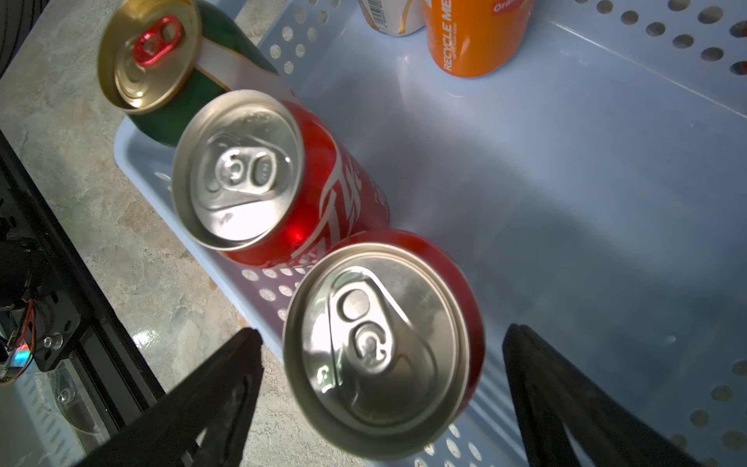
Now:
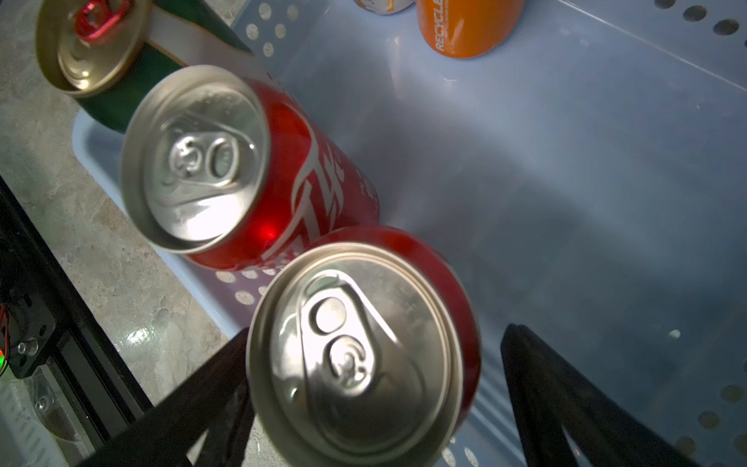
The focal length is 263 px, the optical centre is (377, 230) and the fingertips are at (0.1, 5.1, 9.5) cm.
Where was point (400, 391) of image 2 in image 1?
[415, 370]
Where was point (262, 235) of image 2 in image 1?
[291, 237]
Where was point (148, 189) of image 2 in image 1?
[194, 195]
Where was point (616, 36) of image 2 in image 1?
[612, 59]
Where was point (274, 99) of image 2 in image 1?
[305, 118]
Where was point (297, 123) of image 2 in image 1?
[324, 139]
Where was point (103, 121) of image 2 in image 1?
[150, 134]
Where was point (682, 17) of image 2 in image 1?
[672, 44]
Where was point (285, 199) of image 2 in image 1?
[315, 205]
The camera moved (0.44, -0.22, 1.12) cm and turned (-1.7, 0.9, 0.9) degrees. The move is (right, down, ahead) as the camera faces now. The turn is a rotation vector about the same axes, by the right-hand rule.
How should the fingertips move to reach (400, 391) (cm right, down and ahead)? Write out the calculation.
Match in image 1: (415, 370)
Lens distortion: small
With the camera's turn undone = (415, 370) rotated by (1.7, -0.9, -0.9) degrees = (412, 359)
Disparity in y = 359 - 391 = -32 px
Pixels from centre = 359 - 230 = 129 px
Depth = (focal length * move down - pixels from centre * move ahead) / disparity = (263 * (-0.22) - 129 * 1.12) / (-32) = (-57.86 - 144.48) / (-32) = -202.34 / (-32) = 6.3 cm
Right of the camera: about 0.5 cm
Down from the camera: about 3.6 cm
Offset = (right, down, depth) - fingertips = (0.5, 3.6, 6.3) - (0.1, 5.1, 9.5) = (0.4, -1.5, -3.2) cm
Between the fingers? no
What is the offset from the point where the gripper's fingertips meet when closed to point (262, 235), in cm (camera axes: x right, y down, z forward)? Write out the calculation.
Match in image 1: (291, 237)
Lens distortion: small
With the camera's turn undone = (291, 237) rotated by (1.7, -0.9, -0.9) degrees = (287, 231)
Disparity in x = 287 - 262 = 25 px
Pixels from centre = 287 - 377 = -90 px
Depth = (focal length * move right - pixels from centre * move ahead) / disparity = (263 * 0.44 - (-90) * 1.12) / 25 = (115.72 - (-100.8)) / 25 = 216.52 / 25 = 8.7 cm
Right of the camera = (x - centre x) * depth / focal length = (262 - 377) * 8.7 / 263 = -3.8 cm
Down from the camera = (y - centre y) * depth / focal length = (235 - 230) * 8.7 / 263 = 0.2 cm
Offset = (right, down, depth) - fingertips = (-3.8, 0.2, 8.7) - (0.1, 5.1, 9.5) = (-3.9, -4.9, -0.8) cm
Between the fingers? no
